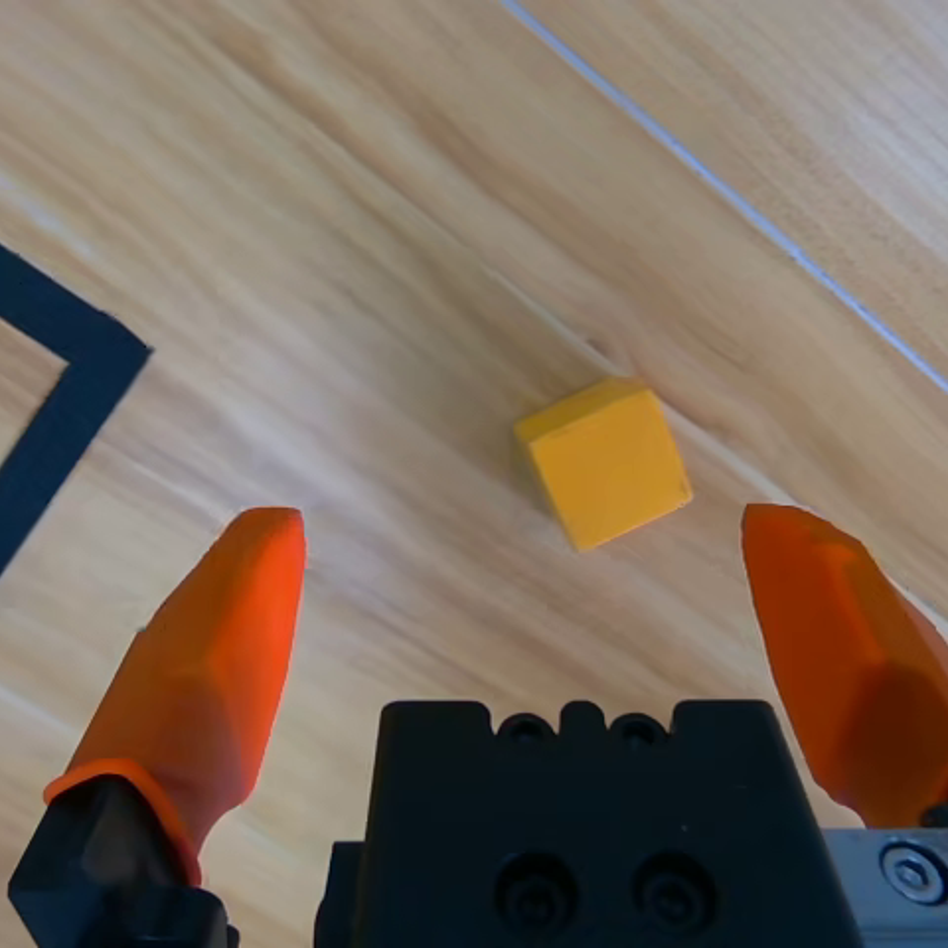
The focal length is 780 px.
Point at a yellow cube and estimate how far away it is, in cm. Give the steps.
Pixel: (601, 449)
Opposite edges: (546, 489), (669, 430)
Apparent size = √((669 − 546)² + (489 − 430)²) = 136 px
Real size ≈ 4.0 cm
Distance from the camera = focal length × real size / apparent size = 780 × 4.0 / 136 = 22.9 cm
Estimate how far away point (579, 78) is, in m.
0.24
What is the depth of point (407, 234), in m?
0.25
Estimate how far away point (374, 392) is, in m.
0.26
